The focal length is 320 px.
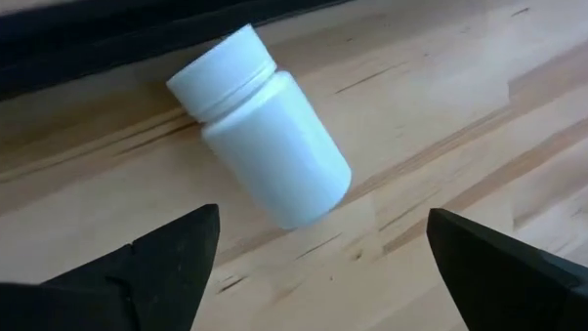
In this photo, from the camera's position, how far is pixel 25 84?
101mm

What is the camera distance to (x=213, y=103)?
0.349 ft

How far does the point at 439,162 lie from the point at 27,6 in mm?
200

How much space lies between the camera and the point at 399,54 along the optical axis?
16.3 centimetres

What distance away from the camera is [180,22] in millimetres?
107

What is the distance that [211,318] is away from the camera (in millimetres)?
154

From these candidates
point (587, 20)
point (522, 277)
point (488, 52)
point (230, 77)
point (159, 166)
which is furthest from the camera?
point (587, 20)

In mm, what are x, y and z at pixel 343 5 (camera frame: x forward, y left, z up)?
(146, -23, 74)

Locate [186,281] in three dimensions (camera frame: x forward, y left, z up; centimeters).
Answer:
(8.2, 2.8, -3.0)

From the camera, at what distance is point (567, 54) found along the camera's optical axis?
21.5 cm

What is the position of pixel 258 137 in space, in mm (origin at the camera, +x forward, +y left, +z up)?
(108, 12, 10)

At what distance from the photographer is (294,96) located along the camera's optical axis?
11.2 centimetres

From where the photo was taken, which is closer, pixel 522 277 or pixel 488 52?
pixel 522 277

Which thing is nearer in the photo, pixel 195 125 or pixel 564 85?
pixel 195 125

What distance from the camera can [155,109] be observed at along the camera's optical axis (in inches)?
4.95

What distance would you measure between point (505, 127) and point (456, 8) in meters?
0.087

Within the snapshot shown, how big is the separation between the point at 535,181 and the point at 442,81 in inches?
4.94

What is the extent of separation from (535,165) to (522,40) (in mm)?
92

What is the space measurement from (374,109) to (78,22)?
5.03 inches

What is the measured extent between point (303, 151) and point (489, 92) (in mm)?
150

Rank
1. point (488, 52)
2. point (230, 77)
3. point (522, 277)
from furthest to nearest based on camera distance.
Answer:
1. point (488, 52)
2. point (230, 77)
3. point (522, 277)

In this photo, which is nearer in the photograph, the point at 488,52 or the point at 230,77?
the point at 230,77

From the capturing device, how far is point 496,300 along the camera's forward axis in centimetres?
7.4
